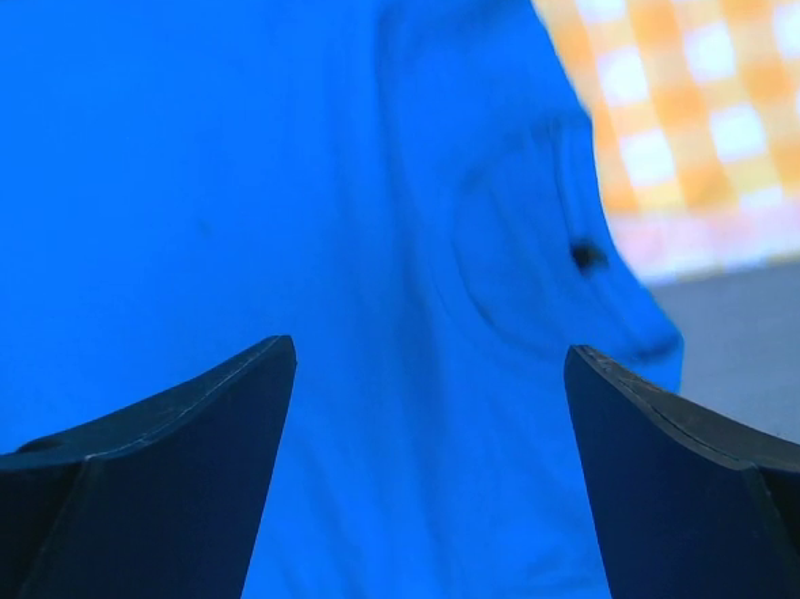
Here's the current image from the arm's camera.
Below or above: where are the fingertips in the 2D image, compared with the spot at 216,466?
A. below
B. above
B
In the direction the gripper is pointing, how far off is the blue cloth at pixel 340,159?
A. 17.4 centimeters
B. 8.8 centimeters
A
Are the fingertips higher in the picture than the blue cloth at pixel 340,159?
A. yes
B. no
B
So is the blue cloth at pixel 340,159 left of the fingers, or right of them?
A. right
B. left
B
